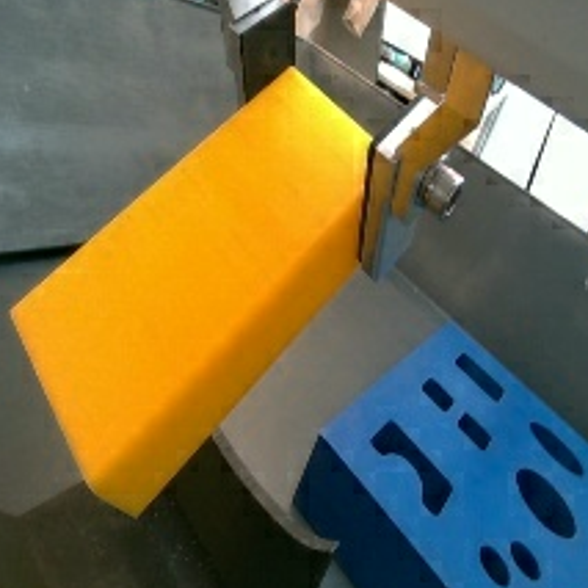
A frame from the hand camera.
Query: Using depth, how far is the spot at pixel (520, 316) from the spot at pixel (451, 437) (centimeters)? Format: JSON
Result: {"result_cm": 27.2}
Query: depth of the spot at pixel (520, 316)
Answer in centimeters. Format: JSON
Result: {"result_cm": 51.7}
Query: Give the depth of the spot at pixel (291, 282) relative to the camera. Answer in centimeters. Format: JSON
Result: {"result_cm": 11.2}
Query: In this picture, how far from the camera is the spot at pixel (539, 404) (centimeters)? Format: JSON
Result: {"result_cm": 38.8}
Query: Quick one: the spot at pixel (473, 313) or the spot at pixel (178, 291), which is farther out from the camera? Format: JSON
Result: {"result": "spot at pixel (473, 313)"}
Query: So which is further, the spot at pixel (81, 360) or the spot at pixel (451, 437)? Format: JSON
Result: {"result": "spot at pixel (451, 437)"}
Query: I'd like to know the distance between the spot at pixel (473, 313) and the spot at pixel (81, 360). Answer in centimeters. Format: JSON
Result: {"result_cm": 52.3}
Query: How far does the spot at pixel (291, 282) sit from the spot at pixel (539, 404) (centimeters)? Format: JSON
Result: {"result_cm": 36.3}
